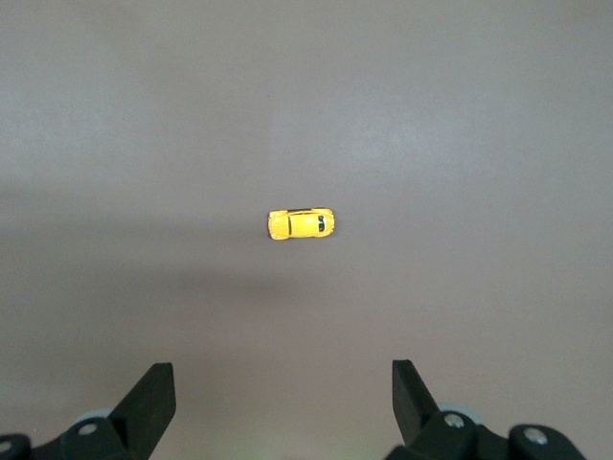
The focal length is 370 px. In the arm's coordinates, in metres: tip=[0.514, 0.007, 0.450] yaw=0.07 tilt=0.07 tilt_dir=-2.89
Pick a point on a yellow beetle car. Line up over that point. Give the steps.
Yellow beetle car: pixel (309, 222)
Going straight down, the gripper lands at: (318, 234)
Offset right in the picture ≈ -0.013 m
Offset up in the picture ≈ 0.019 m
Picture right, in the arm's axes = (cos(yaw), sin(yaw)) = (cos(0.07), sin(0.07)) = (0.998, 0.070)
Picture up, in the arm's axes = (-sin(yaw), cos(yaw)) = (-0.070, 0.998)
Move = offset right × picture right + offset up × picture up = -0.013 × (0.998, 0.070) + 0.019 × (-0.070, 0.998) = (-0.014, 0.018) m
Target = tip + move = (0.514, 0.007) + (-0.014, 0.018) = (0.500, 0.025) m
Distance to move = √((-0.014)² + 0.018²) = 0.023 m
Lined up to begin with (within 0.02 m)? 0.023 ≥ 0.02, so no
